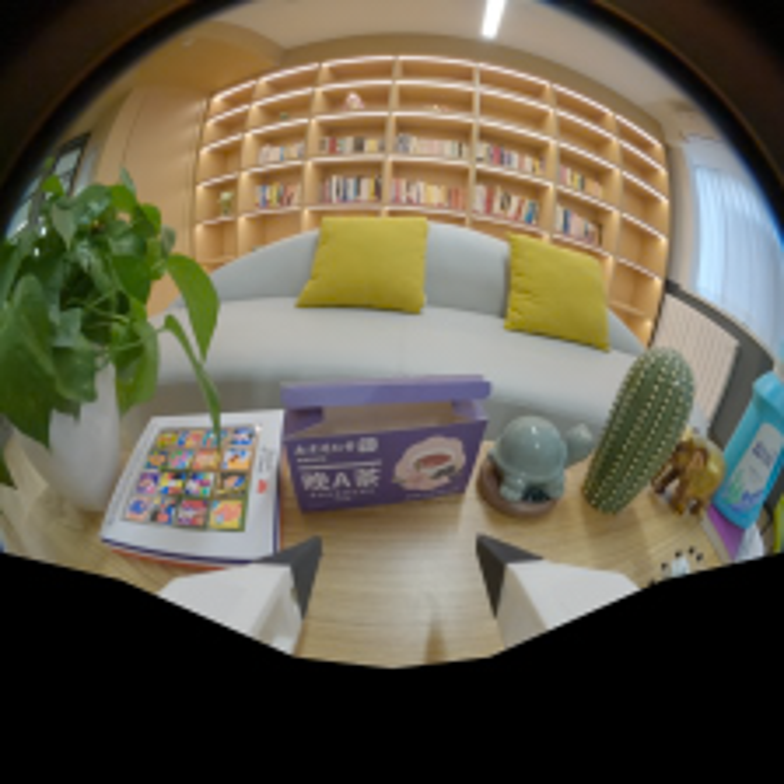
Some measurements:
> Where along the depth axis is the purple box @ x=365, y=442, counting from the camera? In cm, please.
22.4
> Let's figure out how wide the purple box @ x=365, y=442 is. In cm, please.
15.6
